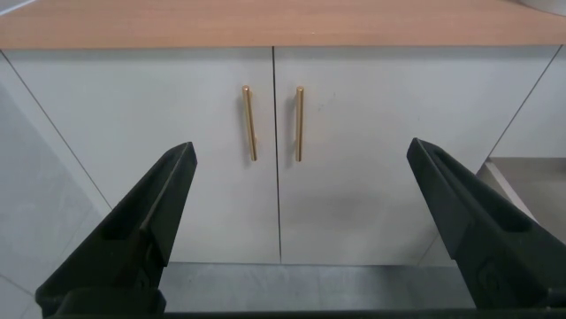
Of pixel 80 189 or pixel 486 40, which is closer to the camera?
pixel 486 40

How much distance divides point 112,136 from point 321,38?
15.22 inches

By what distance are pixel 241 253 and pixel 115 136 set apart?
1.567 feet

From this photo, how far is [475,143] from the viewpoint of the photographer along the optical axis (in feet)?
1.702

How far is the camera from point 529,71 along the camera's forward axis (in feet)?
1.372

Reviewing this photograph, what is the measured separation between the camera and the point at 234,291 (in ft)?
3.078

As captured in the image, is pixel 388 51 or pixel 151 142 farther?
pixel 151 142

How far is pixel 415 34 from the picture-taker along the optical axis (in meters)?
0.372

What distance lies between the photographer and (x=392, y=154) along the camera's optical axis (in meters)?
0.537

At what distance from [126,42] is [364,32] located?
314 mm

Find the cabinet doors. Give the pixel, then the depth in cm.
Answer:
(271, 177), 58.1 cm

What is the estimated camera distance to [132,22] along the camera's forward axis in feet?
1.360

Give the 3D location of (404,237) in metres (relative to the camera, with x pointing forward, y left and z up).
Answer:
(0.762, -0.327, -0.200)

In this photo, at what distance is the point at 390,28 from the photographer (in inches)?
15.20

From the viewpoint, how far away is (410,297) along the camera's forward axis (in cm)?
91.7

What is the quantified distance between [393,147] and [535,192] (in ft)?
1.448

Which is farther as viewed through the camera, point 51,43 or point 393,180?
point 393,180

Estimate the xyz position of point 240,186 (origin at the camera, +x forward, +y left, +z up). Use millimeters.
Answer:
(601, 87, -50)
